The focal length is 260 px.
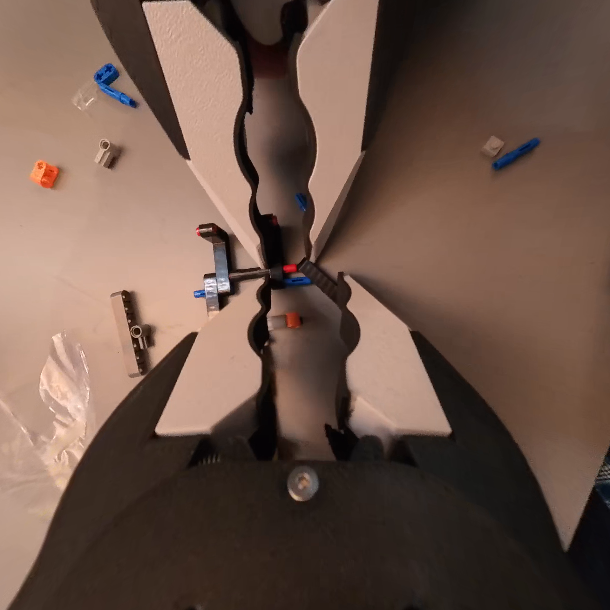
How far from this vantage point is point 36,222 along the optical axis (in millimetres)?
173

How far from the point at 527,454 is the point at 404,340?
12.7cm

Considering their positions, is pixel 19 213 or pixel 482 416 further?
pixel 19 213

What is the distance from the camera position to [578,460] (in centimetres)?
14.0

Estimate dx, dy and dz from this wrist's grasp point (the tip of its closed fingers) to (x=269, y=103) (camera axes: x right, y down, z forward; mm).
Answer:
(-22, -109, 6)

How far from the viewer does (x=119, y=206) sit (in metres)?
0.168

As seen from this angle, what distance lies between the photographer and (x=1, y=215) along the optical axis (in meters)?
0.176

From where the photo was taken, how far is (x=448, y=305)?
0.148 meters

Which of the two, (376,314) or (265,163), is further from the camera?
(265,163)

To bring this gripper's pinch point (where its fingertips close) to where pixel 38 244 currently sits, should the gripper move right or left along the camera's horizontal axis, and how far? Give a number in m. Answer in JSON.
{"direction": "left", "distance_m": 0.180}

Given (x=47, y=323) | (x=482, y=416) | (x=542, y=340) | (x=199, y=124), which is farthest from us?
(x=47, y=323)

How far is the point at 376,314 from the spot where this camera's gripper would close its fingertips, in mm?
60

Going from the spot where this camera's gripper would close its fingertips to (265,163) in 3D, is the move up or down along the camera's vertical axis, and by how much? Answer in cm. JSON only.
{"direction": "up", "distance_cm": 7.2}

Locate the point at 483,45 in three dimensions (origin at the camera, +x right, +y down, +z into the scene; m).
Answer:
(0.101, -0.147, 0.145)

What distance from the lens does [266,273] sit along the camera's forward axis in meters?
0.153

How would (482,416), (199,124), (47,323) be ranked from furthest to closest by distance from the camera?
(47,323), (199,124), (482,416)

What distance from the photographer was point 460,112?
5.78 inches

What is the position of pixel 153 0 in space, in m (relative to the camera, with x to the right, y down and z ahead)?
(-0.043, -0.085, 0.072)

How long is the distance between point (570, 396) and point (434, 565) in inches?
6.38

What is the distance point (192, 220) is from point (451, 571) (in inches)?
7.17

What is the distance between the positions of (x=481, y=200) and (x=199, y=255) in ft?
0.560

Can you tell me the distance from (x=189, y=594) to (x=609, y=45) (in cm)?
27.7

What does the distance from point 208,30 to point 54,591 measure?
132 millimetres

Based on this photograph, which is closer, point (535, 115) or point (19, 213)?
point (535, 115)

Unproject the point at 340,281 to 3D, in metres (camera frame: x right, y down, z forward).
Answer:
(0.018, -0.012, 0.129)

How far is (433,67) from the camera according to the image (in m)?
0.148

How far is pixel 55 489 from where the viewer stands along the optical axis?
0.561 feet
